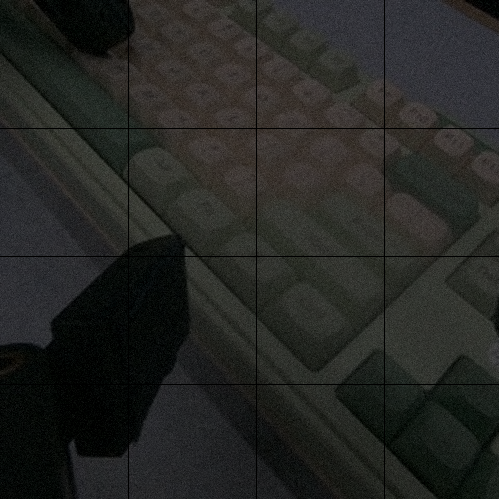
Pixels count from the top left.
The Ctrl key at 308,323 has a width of 0.8 in.
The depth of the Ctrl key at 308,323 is 5.0 in.
